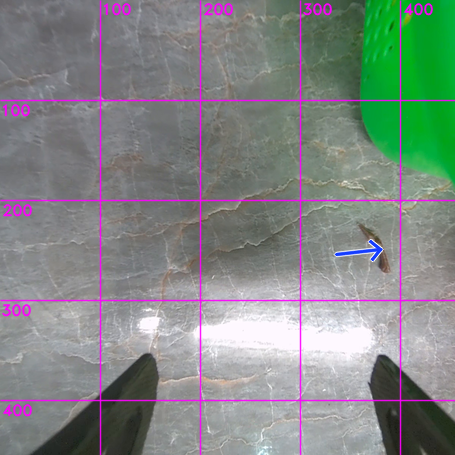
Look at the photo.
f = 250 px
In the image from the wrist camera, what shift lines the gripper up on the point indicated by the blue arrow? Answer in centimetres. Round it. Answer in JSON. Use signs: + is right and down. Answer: {"right_cm": 7, "down_cm": -1}
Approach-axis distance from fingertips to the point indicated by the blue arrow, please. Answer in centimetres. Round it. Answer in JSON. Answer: {"result_cm": 6}
